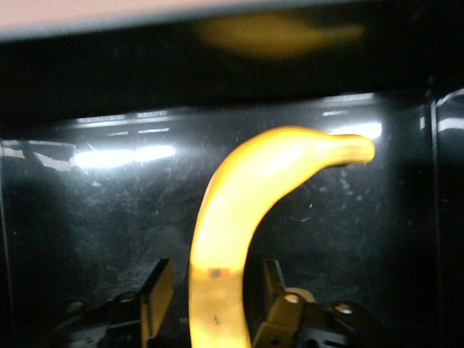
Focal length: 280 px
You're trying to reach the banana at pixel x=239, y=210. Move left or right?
Right
